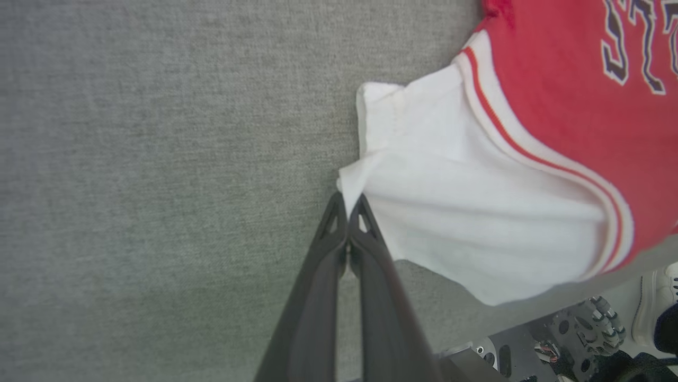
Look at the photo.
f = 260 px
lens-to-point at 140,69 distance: 90 millimeters
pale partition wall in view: 0
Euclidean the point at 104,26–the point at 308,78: 74 millimeters
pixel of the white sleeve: 450,213
